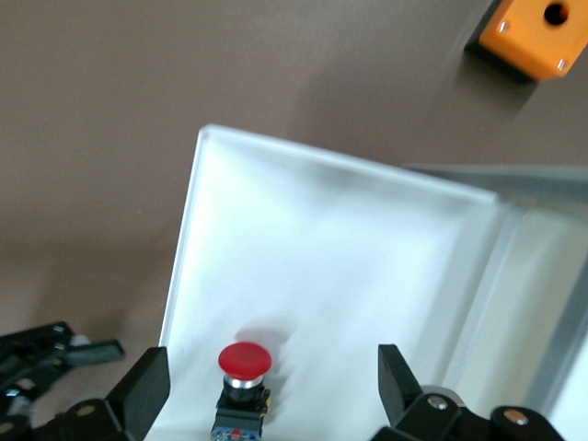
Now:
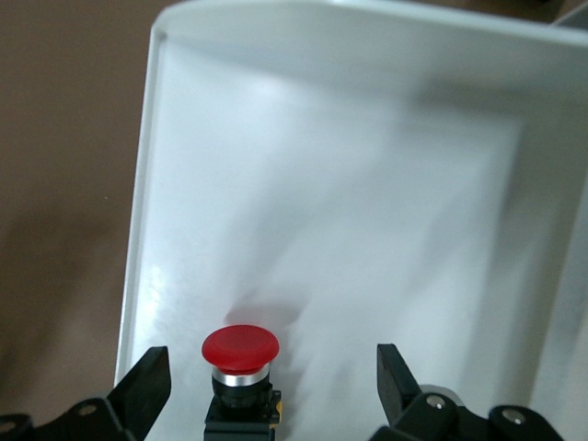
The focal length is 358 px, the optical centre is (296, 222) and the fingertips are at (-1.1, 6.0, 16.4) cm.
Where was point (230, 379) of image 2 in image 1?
[235, 382]
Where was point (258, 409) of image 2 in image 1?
[253, 403]
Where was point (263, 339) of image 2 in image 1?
[261, 354]
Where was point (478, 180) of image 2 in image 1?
[427, 257]
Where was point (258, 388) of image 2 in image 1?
[254, 389]
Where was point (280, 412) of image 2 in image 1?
[268, 405]
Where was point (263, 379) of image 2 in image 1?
[259, 384]
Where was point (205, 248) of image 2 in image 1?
[226, 287]
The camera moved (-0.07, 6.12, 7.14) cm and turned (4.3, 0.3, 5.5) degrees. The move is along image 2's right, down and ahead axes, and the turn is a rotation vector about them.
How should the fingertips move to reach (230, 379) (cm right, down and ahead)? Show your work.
Match in image 1: (235, 382)
Lens distortion: small
With the camera's turn undone = (235, 382) rotated by (-4.3, -0.3, -5.5) degrees = (248, 421)
Shift in y = 421 − 379 = 42 px
Pixels from centre = 421 − 222 = 199 px
Depth = (focal length × move down − pixels from centre × move ahead) ÷ shift = (358 × 6.12 − 199 × 7.14) ÷ 42 = (2190.96 − 1420.86) ÷ 42 = 770.1 ÷ 42 = 18.3 cm
Right of the camera = (x − centre x) × depth ÷ focal length = (230 − 296) × 18.3 ÷ 358 = -3.4 cm
Down from the camera = (y − centre y) × depth ÷ focal length = (379 − 222) × 18.3 ÷ 358 = 8.0 cm
From the fingertips = (right, down, depth) − fingertips = (-3.4, 8.0, 18.3) − (-1.1, 6.0, 16.4) = (-2.3, 2.0, 1.9) cm
Between the fingers? no
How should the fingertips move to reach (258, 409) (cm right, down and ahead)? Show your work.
Match in image 1: (253, 403)
Lens distortion: small
With the camera's turn undone = (253, 403) rotated by (-4.3, -0.3, -5.5) degrees = (269, 442)
Shift in y = 442 − 409 = 33 px
Pixels from centre = 442 − 222 = 220 px
Depth = (focal length × move down − pixels from centre × move ahead) ÷ shift = (358 × 6.12 − 220 × 7.14) ÷ 33 = (2190.96 − 1570.8) ÷ 33 = 620.16 ÷ 33 = 18.8 cm
Right of the camera = (x − centre x) × depth ÷ focal length = (258 − 296) × 18.8 ÷ 358 = -2.0 cm
Down from the camera = (y − centre y) × depth ÷ focal length = (409 − 222) × 18.8 ÷ 358 = 9.8 cm
From the fingertips = (right, down, depth) − fingertips = (-2.0, 9.8, 18.8) − (-1.1, 6.0, 16.4) = (-0.9, 3.8, 2.4) cm
Between the fingers? no
